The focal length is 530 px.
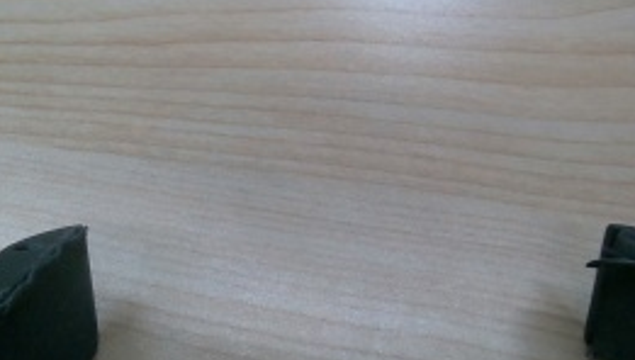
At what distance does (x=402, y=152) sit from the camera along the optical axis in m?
0.117

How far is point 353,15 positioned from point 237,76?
35 mm

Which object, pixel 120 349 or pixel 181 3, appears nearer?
pixel 120 349

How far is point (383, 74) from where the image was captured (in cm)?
12.9

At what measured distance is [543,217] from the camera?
110 mm

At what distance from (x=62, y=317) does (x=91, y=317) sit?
0.65 inches

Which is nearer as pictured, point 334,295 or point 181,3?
point 334,295

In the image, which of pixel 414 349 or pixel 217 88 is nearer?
pixel 414 349

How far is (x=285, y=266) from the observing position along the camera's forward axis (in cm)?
10.3

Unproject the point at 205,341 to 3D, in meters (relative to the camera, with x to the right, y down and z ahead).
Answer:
(-0.020, 0.030, 0.095)

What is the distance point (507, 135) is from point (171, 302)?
81 mm

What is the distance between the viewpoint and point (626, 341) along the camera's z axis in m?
0.076

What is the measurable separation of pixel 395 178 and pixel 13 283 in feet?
0.247

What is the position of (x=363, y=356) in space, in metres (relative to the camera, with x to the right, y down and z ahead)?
(0.008, 0.032, 0.094)

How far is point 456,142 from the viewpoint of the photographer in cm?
11.9

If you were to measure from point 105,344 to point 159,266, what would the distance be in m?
0.017

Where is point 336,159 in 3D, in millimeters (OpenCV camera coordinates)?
(4, -4, 116)

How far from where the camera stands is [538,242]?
10.7cm

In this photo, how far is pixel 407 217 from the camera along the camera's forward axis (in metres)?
0.109

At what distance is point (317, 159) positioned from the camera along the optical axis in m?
0.116

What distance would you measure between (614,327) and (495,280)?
2.6 cm
